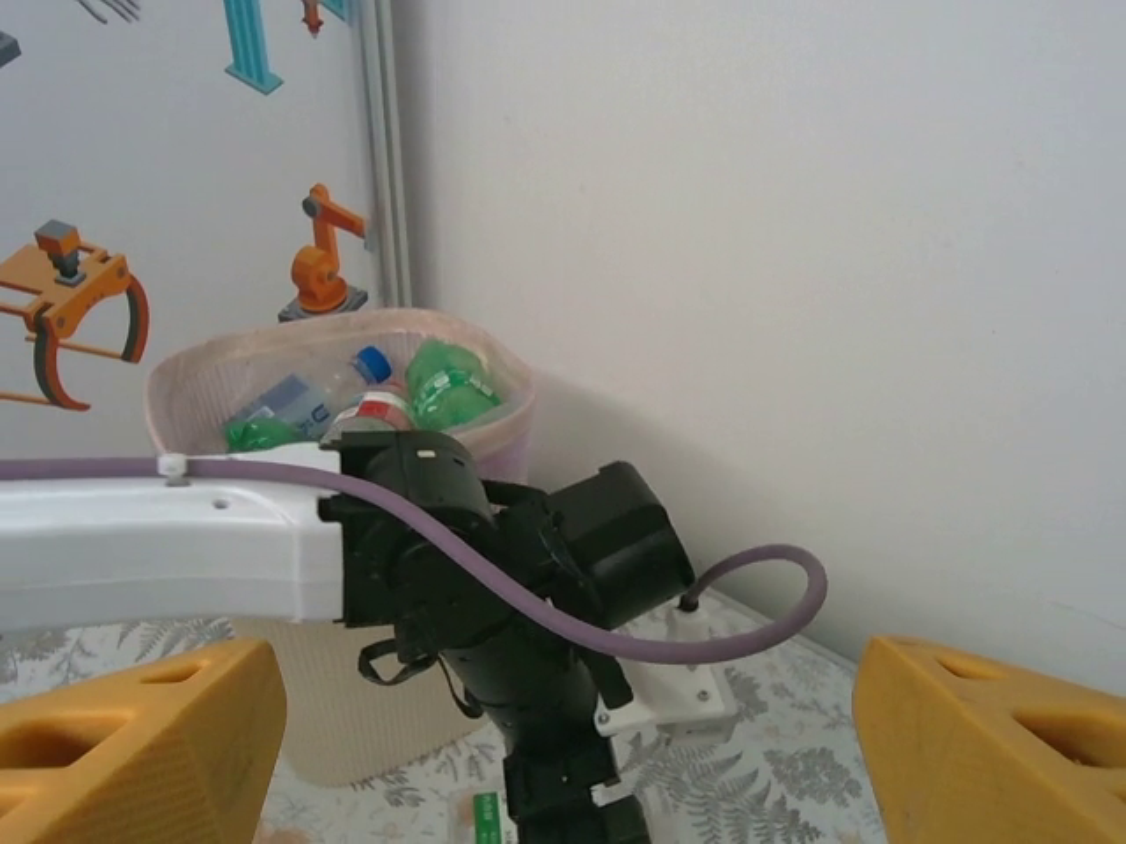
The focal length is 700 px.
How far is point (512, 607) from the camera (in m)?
0.290
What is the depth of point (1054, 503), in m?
0.540
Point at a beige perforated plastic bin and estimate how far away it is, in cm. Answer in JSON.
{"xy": [354, 728], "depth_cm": 50.5}
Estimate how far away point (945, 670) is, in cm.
7.9
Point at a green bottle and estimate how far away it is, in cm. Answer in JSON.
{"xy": [447, 378], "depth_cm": 49.9}
